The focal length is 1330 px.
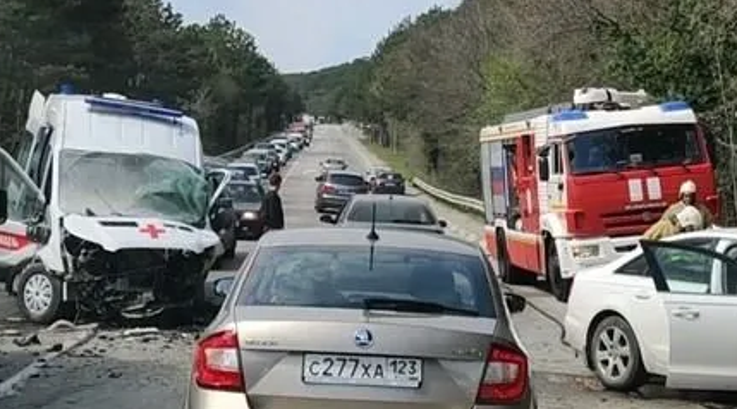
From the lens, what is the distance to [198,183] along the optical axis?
17668mm

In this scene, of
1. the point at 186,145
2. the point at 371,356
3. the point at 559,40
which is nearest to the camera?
the point at 371,356

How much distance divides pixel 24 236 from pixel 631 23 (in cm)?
2012

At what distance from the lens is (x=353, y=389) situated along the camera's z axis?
595 cm

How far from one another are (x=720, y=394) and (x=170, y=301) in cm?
681

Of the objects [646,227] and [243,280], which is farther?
[646,227]

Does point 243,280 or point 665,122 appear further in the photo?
point 665,122

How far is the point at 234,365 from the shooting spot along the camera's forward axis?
603 cm

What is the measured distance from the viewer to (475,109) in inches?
2309

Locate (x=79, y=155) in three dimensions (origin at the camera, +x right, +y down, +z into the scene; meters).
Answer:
(-3.55, -0.61, 16.73)

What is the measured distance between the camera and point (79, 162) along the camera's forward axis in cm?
1667

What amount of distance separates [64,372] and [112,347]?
1.74 meters

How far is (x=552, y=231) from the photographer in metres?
20.3

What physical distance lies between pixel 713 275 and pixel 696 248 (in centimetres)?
27

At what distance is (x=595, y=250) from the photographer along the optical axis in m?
19.3

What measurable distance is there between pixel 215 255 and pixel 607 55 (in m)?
18.5

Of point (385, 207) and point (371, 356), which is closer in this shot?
point (371, 356)

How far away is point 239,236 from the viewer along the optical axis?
1311 inches

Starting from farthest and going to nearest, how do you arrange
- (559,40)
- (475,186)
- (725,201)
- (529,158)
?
(475,186) > (559,40) > (725,201) > (529,158)

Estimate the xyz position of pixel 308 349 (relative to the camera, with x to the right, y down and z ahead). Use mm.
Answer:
(-263, 640, 5984)

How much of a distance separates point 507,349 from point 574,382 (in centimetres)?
638

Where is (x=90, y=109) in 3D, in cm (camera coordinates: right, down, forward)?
(-354, -123, 1724)

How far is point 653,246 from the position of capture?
37.0 feet
